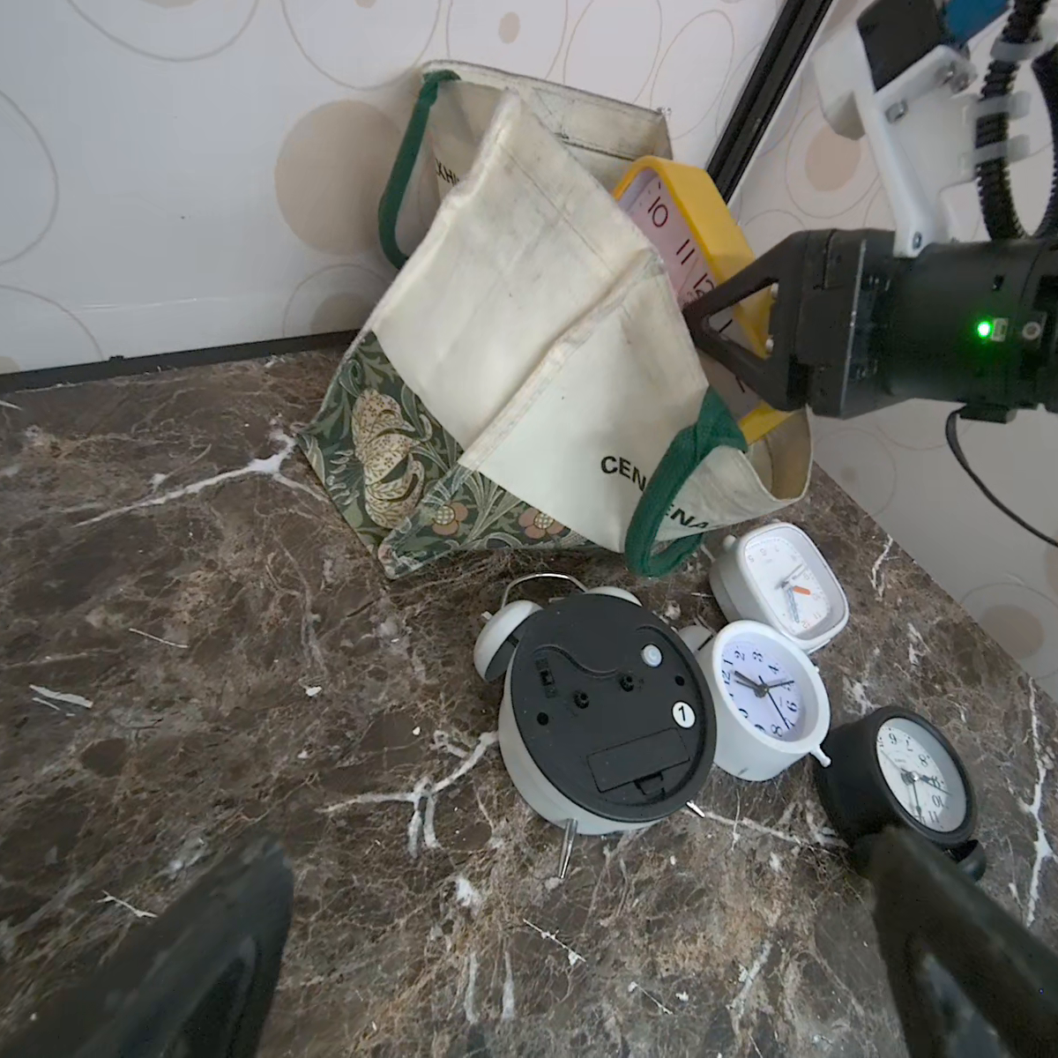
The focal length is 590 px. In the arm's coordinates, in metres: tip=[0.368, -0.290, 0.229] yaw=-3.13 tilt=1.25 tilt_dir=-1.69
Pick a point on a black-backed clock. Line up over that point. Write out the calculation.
Black-backed clock: pixel (605, 716)
Where the gripper would land: (389, 1025)
Error right in the picture ≈ 0.076 m
Error up in the picture ≈ 0.115 m
Picture right, in the arm's axes = (cos(yaw), sin(yaw)) = (cos(-3.13), sin(-3.13)) = (-1.000, -0.012)
Picture up, in the arm's axes = (-sin(yaw), cos(yaw)) = (0.012, -1.000)
Move = error right * picture right + error up * picture up = 0.076 * (-1.000, -0.012) + 0.115 * (0.012, -1.000) = (-0.075, -0.116) m
Goal = tip + move = (0.368, -0.290) + (-0.075, -0.116) = (0.293, -0.406) m
Distance to move = sqrt((-0.075)^2 + (-0.116)^2) = 0.138 m
Lined up before the move (within 0.02 m)? 0.138 >= 0.02, so no
